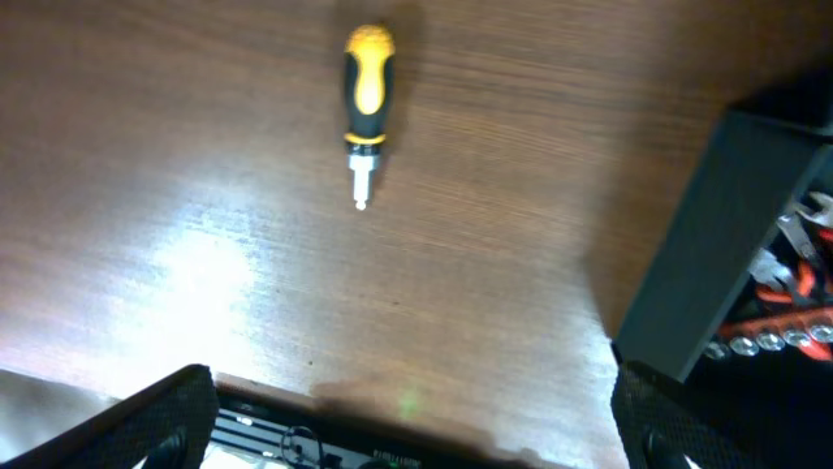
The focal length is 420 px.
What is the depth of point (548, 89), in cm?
25.7
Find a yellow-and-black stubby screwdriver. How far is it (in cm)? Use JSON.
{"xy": [368, 51], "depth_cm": 23.6}
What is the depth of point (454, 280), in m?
0.32
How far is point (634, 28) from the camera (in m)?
0.24
